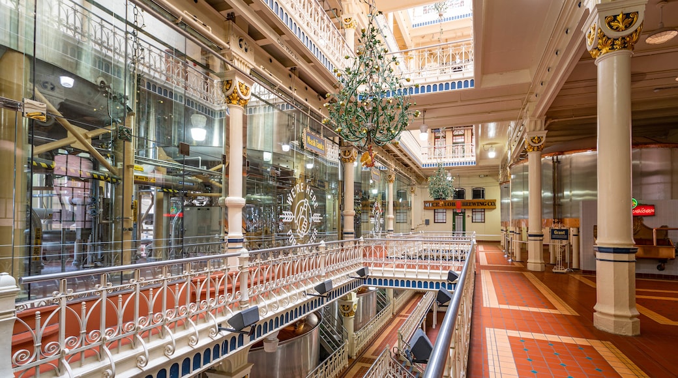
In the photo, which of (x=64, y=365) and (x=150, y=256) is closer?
(x=64, y=365)

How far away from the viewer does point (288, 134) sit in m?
8.38

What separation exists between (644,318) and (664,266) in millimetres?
5321

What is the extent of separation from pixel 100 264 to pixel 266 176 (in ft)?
11.6

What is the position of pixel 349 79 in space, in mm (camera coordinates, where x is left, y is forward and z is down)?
(-158, 5062, -1610)

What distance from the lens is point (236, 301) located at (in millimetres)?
4555

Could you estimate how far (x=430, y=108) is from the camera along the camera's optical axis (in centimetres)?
1040

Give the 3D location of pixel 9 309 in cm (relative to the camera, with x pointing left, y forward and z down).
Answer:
(222, 232, 81)

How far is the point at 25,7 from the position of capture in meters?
3.78

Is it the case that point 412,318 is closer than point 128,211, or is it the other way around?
point 128,211

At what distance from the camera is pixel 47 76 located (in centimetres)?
401

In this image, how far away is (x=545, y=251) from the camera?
12.2 meters

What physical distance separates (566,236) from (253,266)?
9.13 metres

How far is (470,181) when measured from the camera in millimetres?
27672

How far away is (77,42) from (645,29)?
29.9 feet

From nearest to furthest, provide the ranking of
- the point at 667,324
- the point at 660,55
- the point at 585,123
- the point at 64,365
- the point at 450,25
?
1. the point at 64,365
2. the point at 667,324
3. the point at 660,55
4. the point at 585,123
5. the point at 450,25

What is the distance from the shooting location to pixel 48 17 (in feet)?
13.1

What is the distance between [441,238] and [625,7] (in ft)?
39.1

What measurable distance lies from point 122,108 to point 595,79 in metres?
9.59

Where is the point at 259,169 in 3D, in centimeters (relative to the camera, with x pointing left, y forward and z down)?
(166, 716, -41)

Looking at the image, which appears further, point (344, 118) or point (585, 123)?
point (585, 123)

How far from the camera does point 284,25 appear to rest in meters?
6.12

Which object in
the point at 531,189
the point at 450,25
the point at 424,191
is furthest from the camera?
the point at 424,191
